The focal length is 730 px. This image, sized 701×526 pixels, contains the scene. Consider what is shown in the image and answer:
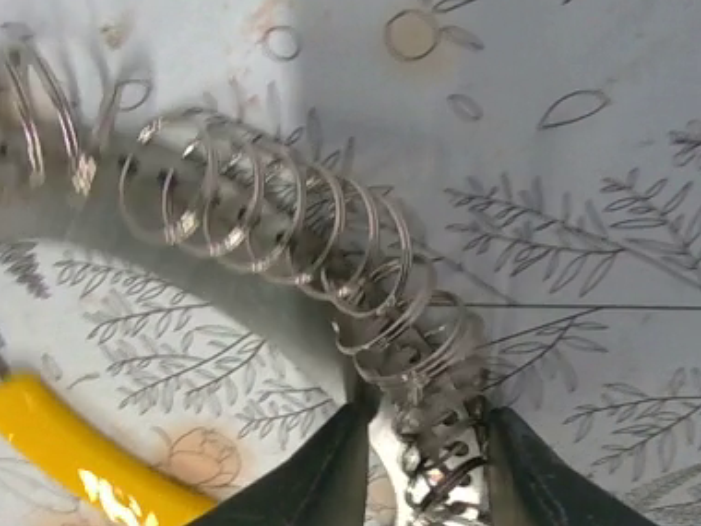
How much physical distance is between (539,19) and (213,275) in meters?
0.078

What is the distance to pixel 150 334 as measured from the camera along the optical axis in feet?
0.518

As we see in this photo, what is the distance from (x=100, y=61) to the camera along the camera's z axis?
13.7 cm

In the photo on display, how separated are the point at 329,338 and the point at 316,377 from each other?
1.1cm

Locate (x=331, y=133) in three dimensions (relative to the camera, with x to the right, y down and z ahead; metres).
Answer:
(-0.003, -0.023, 0.132)

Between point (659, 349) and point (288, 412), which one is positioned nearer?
point (659, 349)

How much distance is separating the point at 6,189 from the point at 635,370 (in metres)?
0.129

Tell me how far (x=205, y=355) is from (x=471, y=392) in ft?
0.187

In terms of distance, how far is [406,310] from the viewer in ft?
0.449

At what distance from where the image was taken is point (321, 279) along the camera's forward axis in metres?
0.139

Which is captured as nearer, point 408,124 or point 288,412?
point 408,124

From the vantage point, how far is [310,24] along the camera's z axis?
125 mm

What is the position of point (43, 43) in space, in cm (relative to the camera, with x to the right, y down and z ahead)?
(-5.4, -3.9, 13.8)

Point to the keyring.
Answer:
(279, 213)

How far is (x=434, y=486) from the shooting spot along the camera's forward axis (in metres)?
0.152

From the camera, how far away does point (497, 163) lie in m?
0.126

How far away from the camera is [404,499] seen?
15.6 centimetres

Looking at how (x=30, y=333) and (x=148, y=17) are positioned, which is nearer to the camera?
(x=148, y=17)
